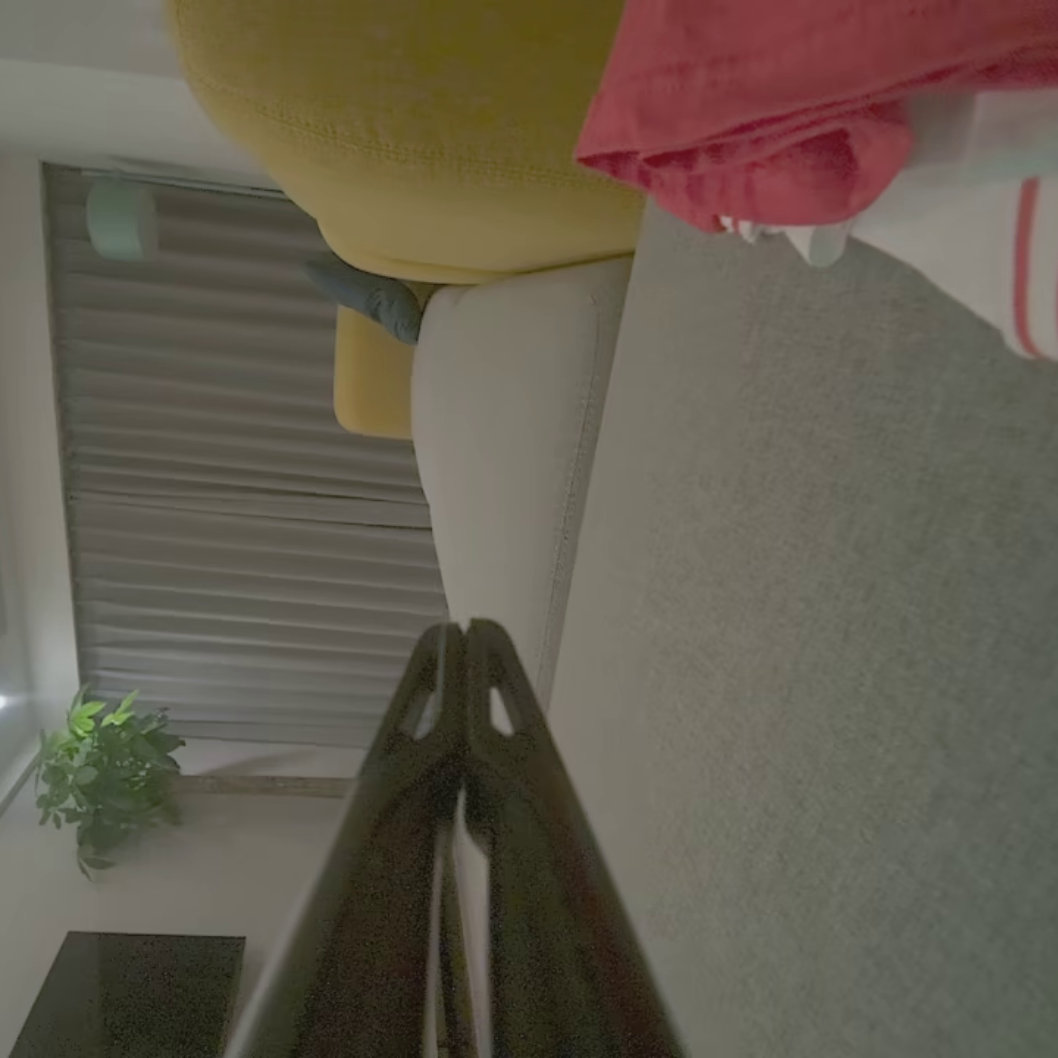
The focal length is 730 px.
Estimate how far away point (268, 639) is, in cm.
411.6
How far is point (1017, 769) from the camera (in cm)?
13.3
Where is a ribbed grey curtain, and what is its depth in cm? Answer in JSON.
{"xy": [237, 484], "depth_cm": 378.7}
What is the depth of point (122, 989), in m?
2.604
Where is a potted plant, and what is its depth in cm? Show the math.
Pixel: (105, 772)
Opposite edges: (68, 712), (143, 829)
Span in the image = sqrt((143 - 68)**2 + (829 - 712)**2) = 139 px
Real span ~ 68.8 cm
Depth = focal length * real span / span in the image = 730 * 68.8 / 139 = 361.3 cm
